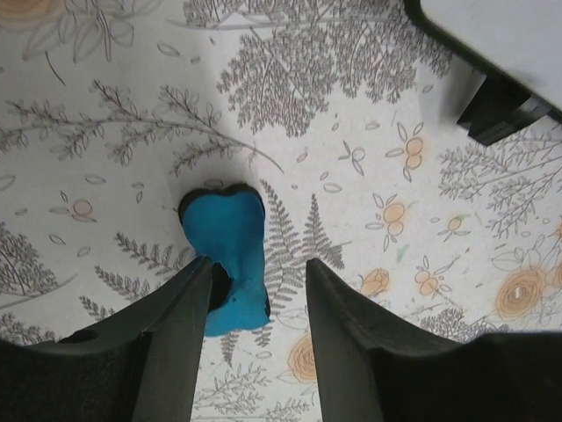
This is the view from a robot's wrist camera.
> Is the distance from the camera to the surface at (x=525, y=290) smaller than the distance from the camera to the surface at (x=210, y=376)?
No
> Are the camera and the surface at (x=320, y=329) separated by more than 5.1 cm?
Yes
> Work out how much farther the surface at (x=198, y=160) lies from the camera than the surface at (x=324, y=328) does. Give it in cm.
Roughly 6.5 cm
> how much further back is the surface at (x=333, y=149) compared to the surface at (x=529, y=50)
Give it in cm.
Roughly 3.5 cm
